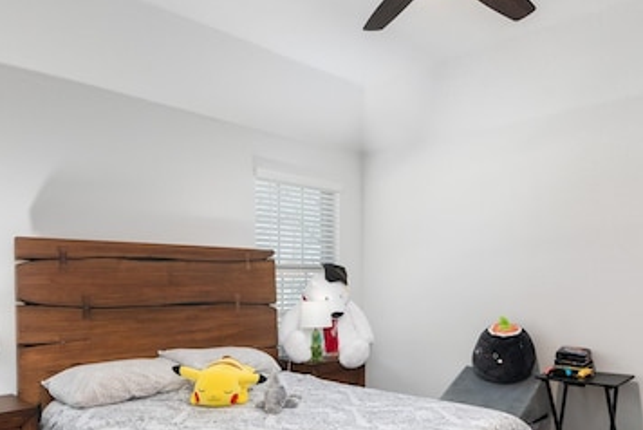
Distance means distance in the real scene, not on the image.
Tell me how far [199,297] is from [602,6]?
2.92 metres

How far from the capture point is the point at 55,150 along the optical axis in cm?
325

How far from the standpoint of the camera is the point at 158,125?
146 inches

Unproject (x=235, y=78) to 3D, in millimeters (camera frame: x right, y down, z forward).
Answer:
(-543, -863, 3788)

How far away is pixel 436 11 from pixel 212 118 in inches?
64.8

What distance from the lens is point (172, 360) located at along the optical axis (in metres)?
3.23

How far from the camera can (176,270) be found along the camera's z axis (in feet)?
11.8

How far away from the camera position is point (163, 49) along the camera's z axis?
341cm

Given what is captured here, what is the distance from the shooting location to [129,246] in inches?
134

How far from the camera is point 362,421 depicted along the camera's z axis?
231 cm

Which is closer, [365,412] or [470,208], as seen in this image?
[365,412]

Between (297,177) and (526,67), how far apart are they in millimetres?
1855

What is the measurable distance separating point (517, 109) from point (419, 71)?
735mm

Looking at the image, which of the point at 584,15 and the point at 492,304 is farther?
the point at 492,304

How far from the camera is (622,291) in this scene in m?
3.40

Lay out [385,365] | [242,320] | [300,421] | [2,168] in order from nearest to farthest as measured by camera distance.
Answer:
[300,421], [2,168], [242,320], [385,365]

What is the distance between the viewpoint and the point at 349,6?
3.19m

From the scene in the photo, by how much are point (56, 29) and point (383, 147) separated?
2.62 meters

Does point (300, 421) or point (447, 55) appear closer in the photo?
point (300, 421)

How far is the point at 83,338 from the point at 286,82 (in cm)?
211

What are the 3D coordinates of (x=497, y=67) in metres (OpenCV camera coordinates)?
(1.18, -0.96, 3.76)

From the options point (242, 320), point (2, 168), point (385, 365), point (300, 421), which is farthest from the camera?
point (385, 365)

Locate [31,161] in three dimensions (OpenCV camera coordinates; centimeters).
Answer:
(-155, -27, 316)
